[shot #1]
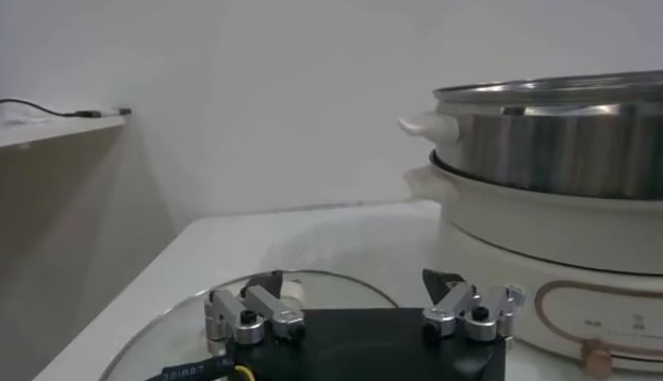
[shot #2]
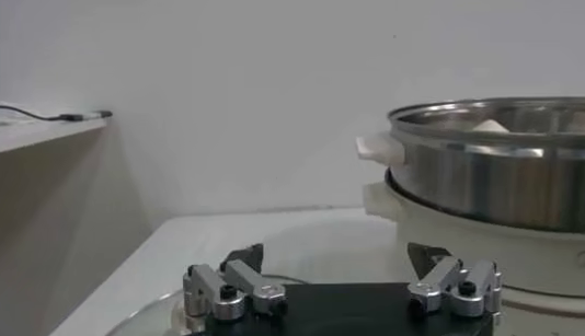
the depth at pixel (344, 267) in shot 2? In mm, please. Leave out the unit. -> 512
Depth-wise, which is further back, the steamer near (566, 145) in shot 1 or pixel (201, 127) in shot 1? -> pixel (201, 127) in shot 1
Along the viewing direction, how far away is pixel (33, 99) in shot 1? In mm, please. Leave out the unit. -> 643
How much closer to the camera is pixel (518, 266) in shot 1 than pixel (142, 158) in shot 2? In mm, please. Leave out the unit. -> 453
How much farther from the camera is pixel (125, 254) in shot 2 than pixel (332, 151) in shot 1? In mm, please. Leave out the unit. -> 130
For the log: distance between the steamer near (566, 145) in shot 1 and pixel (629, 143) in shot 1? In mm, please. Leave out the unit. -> 34
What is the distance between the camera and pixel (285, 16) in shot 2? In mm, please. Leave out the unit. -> 643
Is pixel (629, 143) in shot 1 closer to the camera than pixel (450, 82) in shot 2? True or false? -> True.
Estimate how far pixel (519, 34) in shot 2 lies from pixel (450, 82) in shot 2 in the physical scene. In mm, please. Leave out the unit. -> 146
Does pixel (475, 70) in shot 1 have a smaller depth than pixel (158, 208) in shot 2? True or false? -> True.
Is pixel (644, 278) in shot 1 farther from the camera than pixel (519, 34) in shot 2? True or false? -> False.
